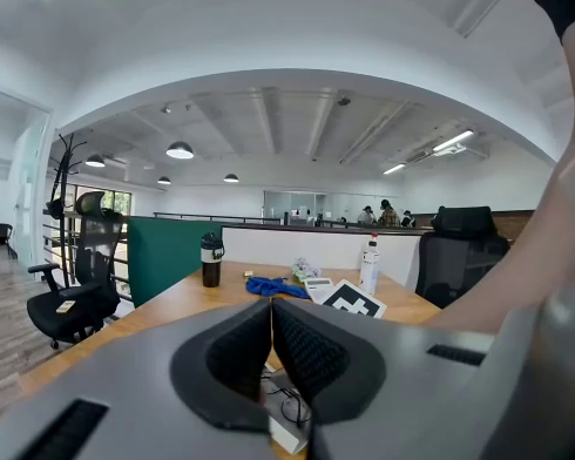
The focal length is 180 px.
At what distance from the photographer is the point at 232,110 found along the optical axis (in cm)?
317.5

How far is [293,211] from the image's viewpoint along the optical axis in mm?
5601

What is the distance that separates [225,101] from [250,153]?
7.808ft

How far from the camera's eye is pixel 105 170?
10.479ft

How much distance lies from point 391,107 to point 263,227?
12.342ft

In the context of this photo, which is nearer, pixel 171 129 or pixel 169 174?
pixel 171 129

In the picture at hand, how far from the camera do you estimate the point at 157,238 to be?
92.9 centimetres

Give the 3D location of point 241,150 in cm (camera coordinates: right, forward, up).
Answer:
(-141.0, 497.8, 245.6)

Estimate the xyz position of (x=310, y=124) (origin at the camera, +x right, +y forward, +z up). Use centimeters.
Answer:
(60.5, 386.1, 254.5)

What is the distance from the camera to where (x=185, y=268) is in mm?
960

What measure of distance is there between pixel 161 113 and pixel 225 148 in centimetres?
227.1

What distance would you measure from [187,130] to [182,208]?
8.666ft

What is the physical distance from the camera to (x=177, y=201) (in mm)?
5238

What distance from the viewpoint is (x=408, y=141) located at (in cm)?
395.4

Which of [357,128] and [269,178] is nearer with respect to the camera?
[357,128]

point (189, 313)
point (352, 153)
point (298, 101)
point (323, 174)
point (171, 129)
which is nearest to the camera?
point (189, 313)

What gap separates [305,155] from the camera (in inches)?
211.67
